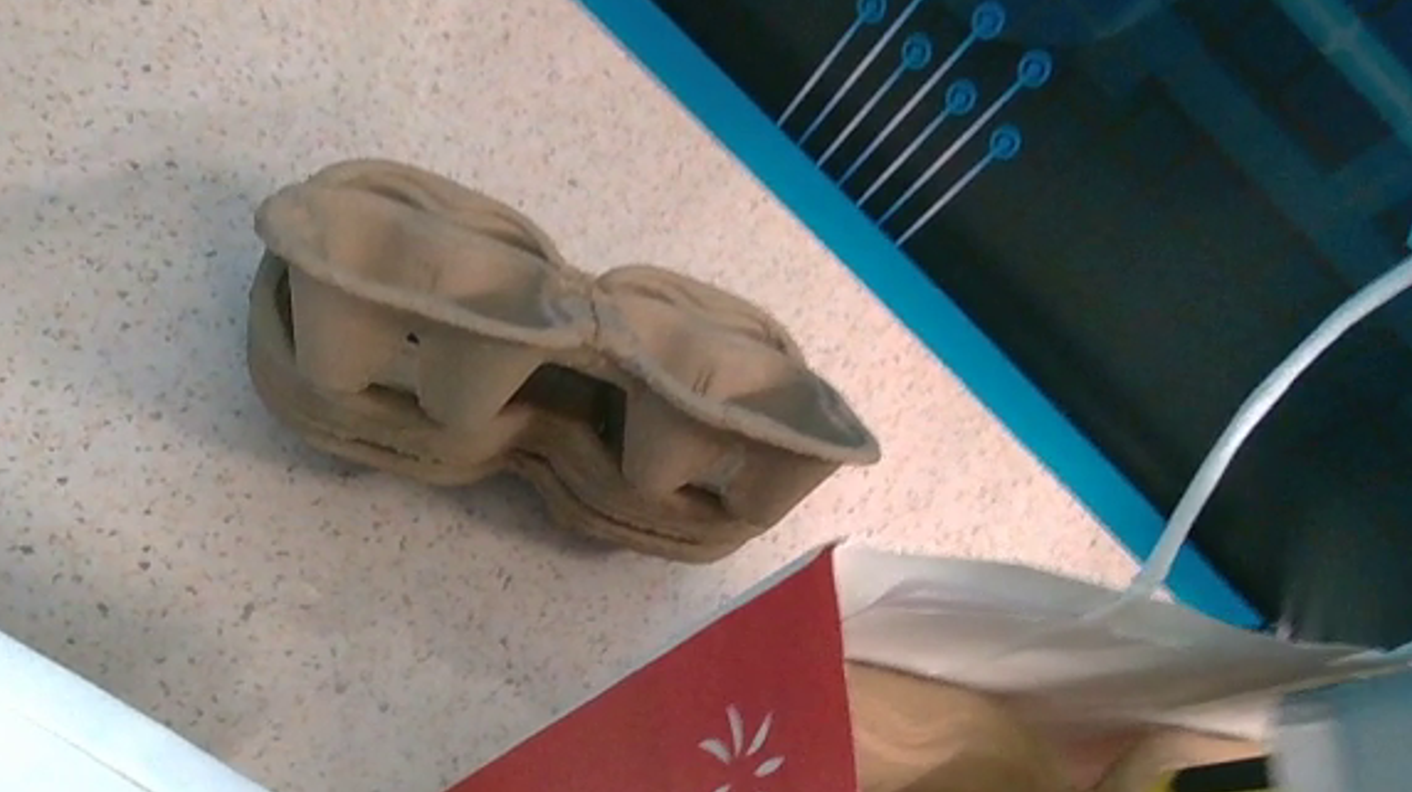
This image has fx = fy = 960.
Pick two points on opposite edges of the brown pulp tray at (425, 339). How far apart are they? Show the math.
Real size ≈ 19.9 cm
Edges: (261, 272), (837, 464)
Size in pixels = √((837 - 261)² + (464 - 272)²) = 607 px
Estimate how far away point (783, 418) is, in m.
0.37
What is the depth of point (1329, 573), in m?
0.61
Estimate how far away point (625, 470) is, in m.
0.33
